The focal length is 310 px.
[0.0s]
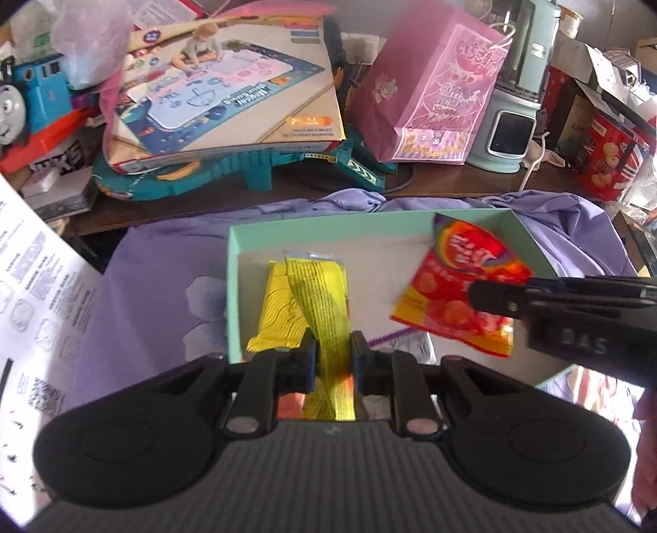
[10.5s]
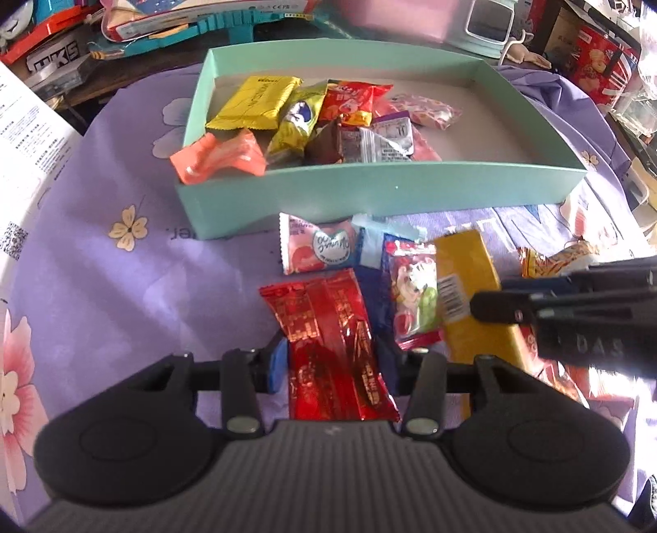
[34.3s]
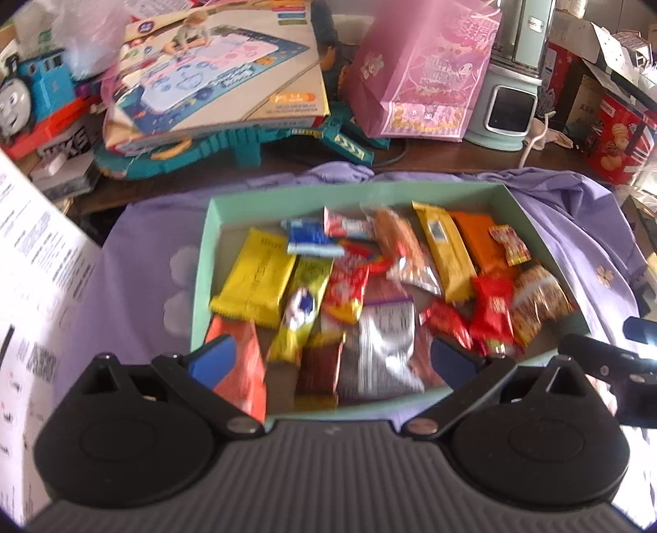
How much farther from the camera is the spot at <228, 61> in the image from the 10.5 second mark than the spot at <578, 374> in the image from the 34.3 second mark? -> 219 millimeters
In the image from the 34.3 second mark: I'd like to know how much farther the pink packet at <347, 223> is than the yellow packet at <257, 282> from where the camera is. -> roughly 53 millimeters
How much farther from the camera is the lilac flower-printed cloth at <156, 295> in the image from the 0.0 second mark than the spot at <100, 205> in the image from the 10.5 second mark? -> 93 millimeters
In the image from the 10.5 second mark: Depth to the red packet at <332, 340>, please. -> roughly 142 millimeters
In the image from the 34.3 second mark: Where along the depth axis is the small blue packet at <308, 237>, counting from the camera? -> roughly 299 millimeters
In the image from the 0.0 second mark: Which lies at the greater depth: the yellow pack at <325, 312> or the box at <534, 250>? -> the box
